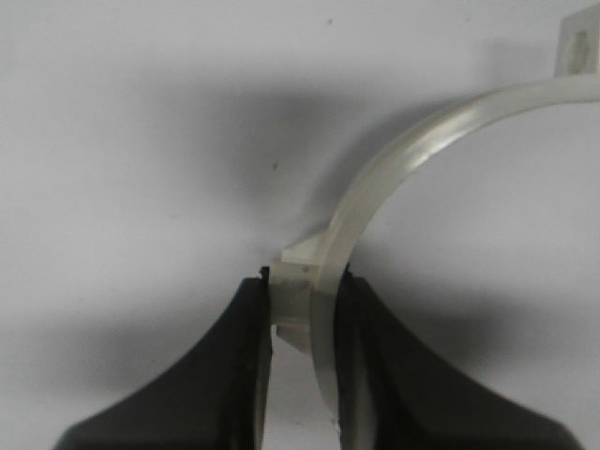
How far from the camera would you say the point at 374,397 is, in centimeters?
7.9 centimeters

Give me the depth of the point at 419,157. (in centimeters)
11.9 centimeters

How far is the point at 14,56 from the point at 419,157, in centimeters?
11.6 centimeters

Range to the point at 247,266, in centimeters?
14.6 centimeters

